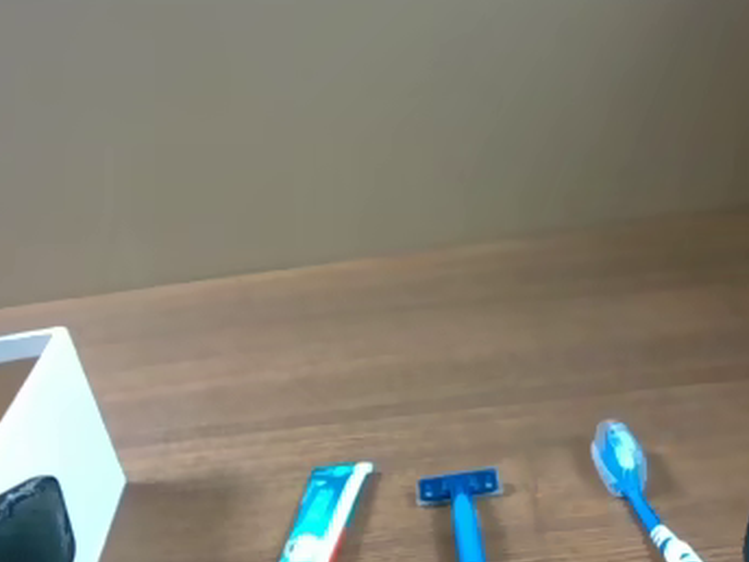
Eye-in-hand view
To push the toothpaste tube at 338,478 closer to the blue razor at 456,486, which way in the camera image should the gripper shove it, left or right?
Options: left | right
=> right
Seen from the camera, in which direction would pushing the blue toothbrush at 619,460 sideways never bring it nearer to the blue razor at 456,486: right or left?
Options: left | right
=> right
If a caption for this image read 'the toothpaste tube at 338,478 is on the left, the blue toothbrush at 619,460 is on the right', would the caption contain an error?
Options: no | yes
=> no
